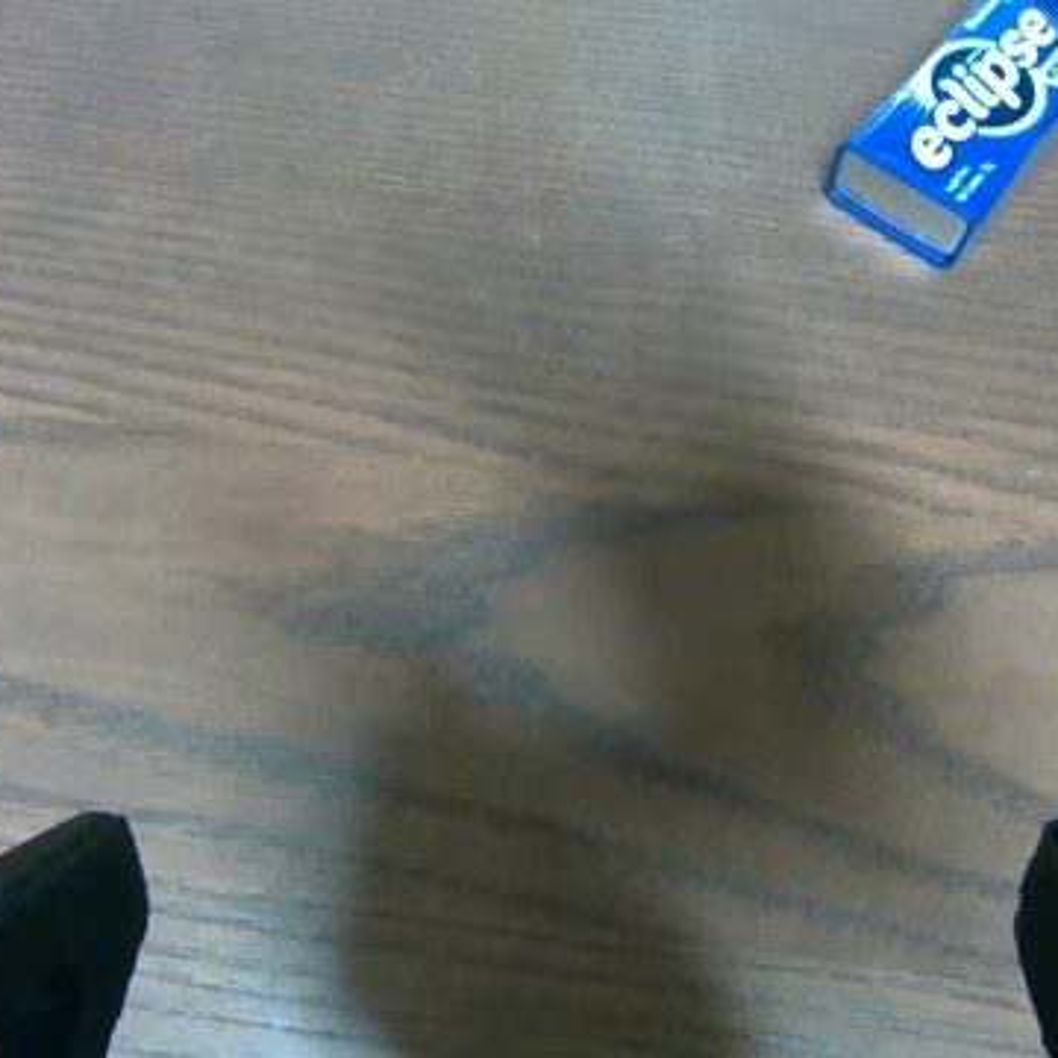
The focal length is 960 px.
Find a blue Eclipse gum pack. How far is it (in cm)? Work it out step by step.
Pixel: (924, 171)
Endpoints: (921, 72), (1027, 156)
Size in pixels = √((1027 - 921)² + (156 - 72)²) = 135 px
Physical size ≈ 3.4 cm
Distance from the camera = focal length × physical size / size in pixels = 960 × 3.4 / 135 = 24.2 cm
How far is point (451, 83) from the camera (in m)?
0.264
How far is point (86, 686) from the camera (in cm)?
20.3
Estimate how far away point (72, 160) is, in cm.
25.4
